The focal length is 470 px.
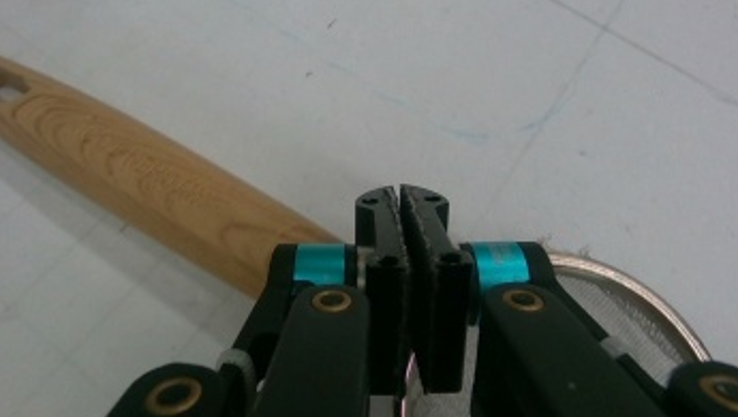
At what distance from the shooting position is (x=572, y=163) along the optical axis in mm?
143

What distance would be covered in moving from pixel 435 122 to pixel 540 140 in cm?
3.3

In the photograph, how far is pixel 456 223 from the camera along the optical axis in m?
0.131

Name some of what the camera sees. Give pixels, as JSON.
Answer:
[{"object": "wooden-handled round metal mesh strainer", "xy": [140, 180]}]

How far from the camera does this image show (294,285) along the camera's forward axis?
80 millimetres

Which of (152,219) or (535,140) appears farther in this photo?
(535,140)

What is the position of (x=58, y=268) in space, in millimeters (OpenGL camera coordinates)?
(-78, -15, -112)

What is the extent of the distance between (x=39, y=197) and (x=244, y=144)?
0.182ft

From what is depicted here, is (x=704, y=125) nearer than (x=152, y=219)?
No

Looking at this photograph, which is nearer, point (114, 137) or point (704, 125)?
point (114, 137)

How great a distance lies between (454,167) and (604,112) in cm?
5.6

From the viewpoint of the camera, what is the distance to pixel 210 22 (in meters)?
0.147

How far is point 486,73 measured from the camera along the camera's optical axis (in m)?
0.153

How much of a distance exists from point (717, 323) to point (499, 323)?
9.8cm

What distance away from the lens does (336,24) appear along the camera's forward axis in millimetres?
154

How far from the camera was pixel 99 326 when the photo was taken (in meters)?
0.108

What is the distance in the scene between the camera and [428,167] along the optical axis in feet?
0.448

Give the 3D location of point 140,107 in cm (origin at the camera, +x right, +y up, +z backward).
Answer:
(-6.7, 2.9, -13.2)
